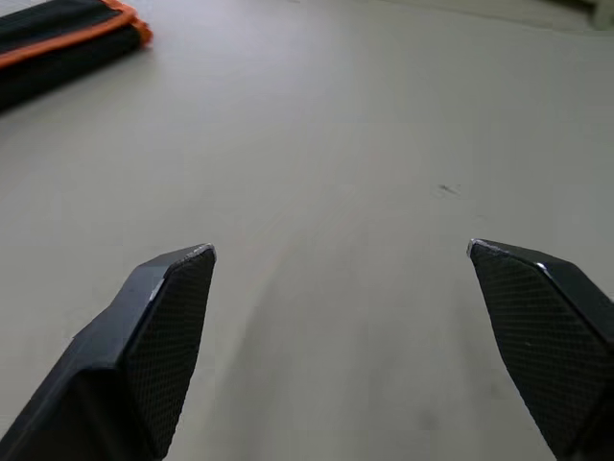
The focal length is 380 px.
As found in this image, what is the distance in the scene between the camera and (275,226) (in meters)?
0.147

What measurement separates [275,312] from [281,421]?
3.3 centimetres

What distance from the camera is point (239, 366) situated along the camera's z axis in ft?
0.372

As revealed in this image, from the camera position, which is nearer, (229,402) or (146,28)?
(229,402)

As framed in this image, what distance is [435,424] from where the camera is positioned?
0.326 feet

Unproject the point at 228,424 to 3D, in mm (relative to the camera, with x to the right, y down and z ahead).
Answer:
(-22, 53, 101)

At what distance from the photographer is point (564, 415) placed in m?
0.066

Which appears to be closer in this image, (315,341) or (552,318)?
(552,318)

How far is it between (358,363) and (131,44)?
0.238m

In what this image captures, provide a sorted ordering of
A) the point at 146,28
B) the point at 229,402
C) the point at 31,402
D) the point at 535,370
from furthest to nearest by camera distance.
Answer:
the point at 146,28
the point at 229,402
the point at 535,370
the point at 31,402

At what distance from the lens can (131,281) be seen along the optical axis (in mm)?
70

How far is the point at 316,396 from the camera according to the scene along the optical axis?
10.8 cm

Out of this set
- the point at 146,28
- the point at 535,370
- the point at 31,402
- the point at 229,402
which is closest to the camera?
the point at 31,402

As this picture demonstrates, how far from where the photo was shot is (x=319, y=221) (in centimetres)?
14.9

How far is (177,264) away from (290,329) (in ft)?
0.180

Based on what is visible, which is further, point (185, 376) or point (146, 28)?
point (146, 28)

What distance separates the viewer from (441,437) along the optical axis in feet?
0.318

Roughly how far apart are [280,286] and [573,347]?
0.286 ft

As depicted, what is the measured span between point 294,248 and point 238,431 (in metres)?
0.064

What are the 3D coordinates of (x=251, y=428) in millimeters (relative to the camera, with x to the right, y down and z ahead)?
(-15, 54, 101)

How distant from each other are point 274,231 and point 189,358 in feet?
0.234

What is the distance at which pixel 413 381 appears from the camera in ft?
0.354

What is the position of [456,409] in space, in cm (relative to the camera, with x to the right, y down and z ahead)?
(3.9, 4.8, 10.0)
